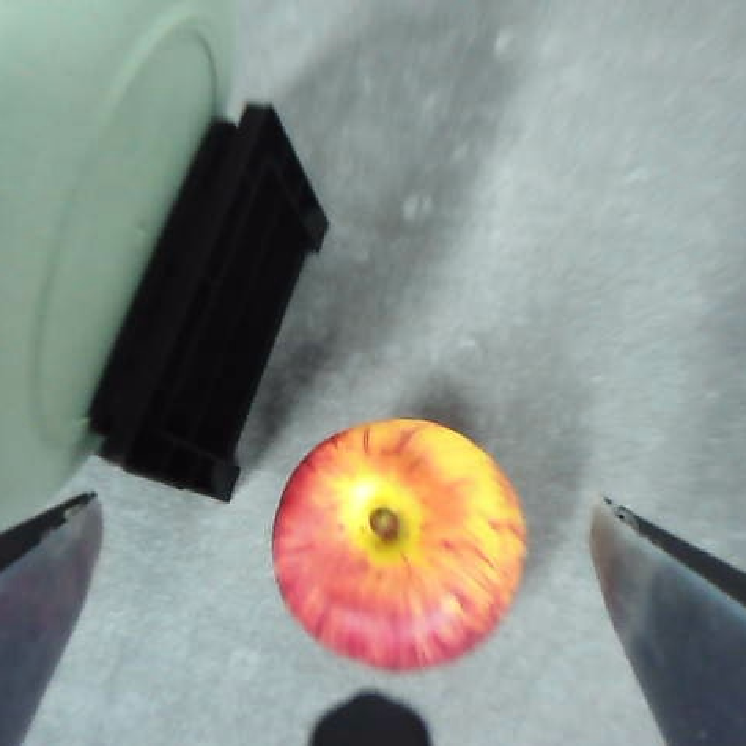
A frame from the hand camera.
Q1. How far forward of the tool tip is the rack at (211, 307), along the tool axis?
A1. About 0.096m, forward only.

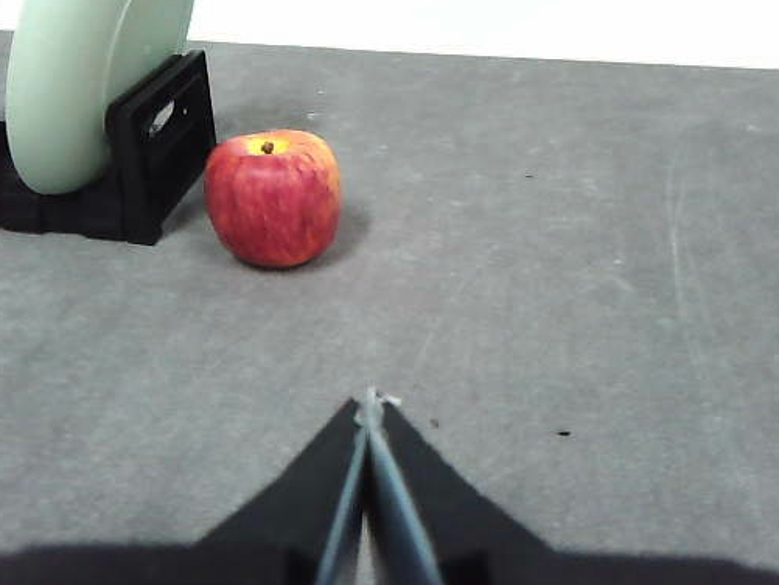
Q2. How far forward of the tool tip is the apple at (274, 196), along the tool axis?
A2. About 0.221m, forward only.

